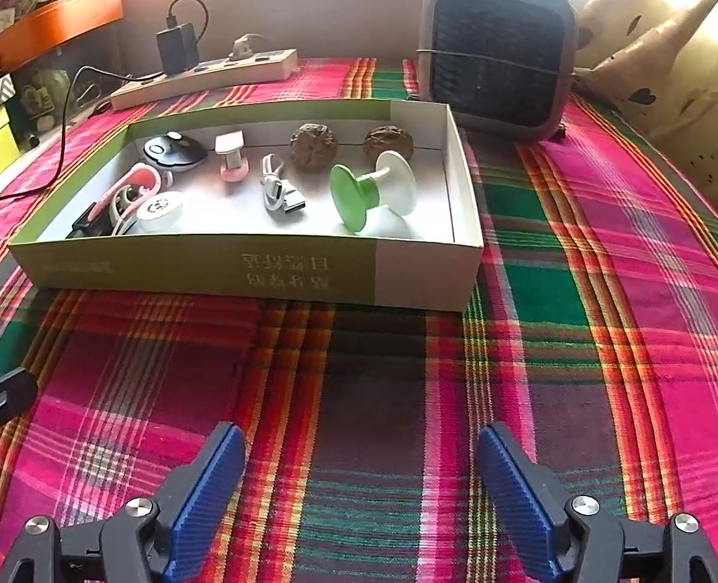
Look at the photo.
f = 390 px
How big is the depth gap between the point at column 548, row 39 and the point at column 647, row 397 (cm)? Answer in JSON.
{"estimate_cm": 7.9}

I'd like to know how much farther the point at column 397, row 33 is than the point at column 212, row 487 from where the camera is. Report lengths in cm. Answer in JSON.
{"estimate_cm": 39.4}

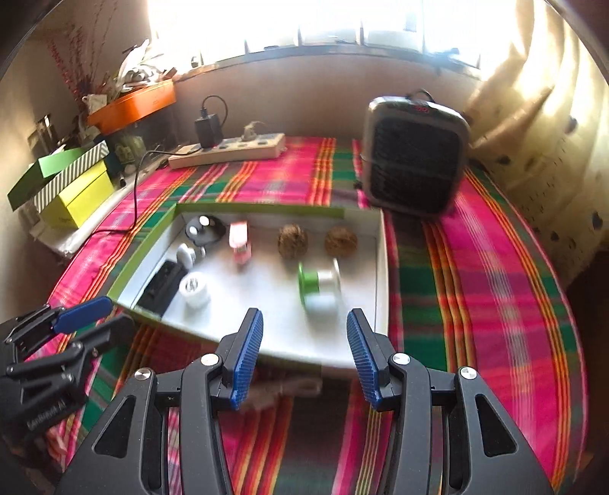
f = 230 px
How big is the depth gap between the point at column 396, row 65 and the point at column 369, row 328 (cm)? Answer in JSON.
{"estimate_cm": 24.5}

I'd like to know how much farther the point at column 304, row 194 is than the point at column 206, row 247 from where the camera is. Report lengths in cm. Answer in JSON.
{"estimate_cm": 6.1}

